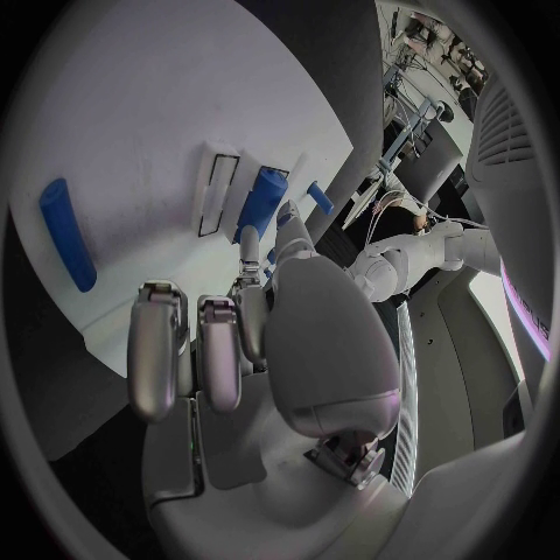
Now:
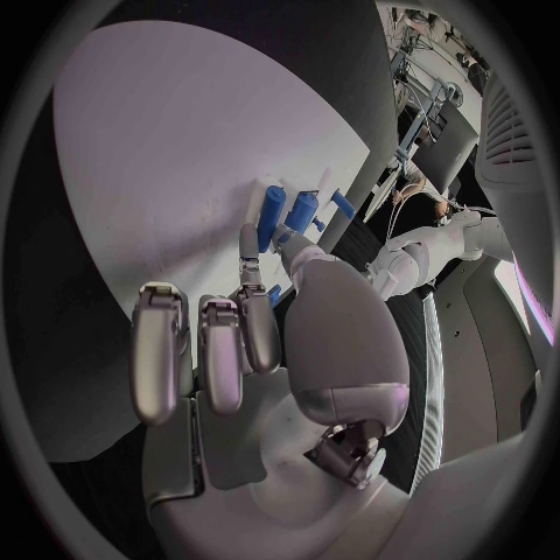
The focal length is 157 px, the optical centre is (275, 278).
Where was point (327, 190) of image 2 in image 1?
[302, 180]
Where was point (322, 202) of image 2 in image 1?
[297, 192]
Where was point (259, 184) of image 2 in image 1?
[210, 150]
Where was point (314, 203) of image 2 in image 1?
[282, 185]
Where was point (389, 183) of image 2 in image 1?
[369, 193]
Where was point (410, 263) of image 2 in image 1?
[388, 269]
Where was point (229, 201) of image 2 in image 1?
[170, 167]
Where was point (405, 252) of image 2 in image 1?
[384, 258]
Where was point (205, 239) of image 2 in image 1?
[141, 215]
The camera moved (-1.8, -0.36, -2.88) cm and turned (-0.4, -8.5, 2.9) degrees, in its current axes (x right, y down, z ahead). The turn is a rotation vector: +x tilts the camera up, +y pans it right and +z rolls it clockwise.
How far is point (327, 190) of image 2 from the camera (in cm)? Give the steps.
Same point in image 1: (302, 180)
Lens distortion: too large to triangulate
Depth ≈ 21.1 cm
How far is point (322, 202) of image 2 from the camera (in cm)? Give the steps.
Same point in image 1: (297, 192)
Lens distortion: too large to triangulate
Depth ≈ 22.2 cm
